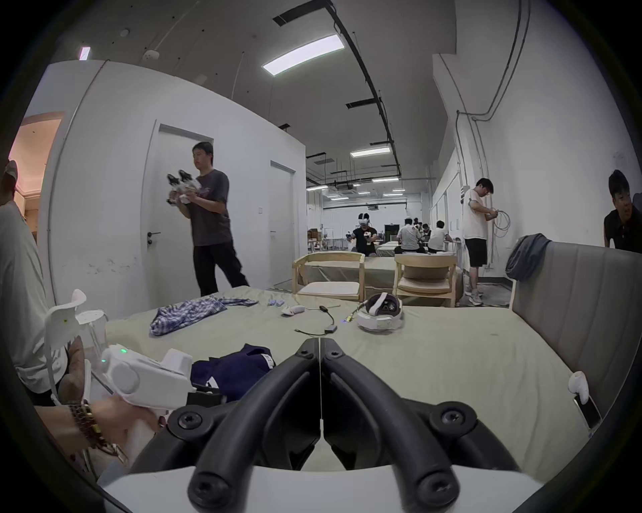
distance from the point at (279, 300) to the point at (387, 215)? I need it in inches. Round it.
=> 263 in
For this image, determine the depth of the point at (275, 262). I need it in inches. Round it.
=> 134 in
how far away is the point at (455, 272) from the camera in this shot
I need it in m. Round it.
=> 1.34 m
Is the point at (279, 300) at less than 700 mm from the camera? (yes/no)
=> No
